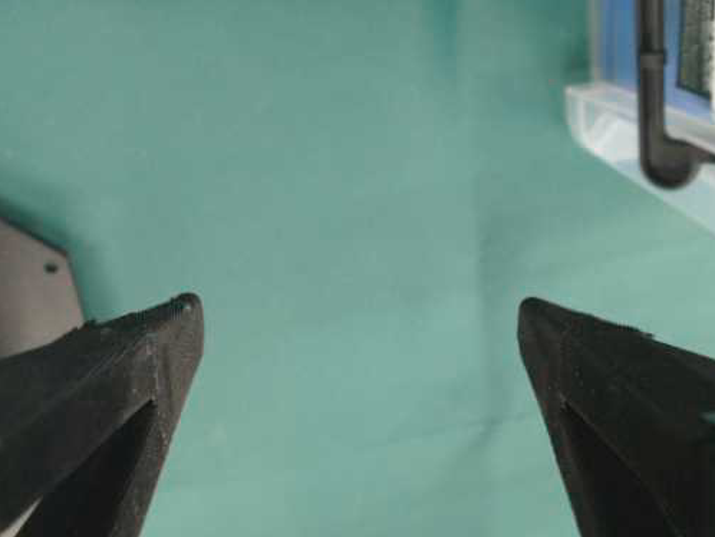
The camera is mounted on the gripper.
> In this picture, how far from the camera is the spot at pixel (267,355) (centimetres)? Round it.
44
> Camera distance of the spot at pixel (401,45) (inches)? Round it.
16
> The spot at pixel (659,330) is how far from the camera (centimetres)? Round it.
48
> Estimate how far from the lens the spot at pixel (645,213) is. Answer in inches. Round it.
18
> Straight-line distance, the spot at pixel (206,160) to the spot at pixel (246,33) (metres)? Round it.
0.06
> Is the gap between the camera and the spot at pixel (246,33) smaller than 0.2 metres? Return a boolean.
False
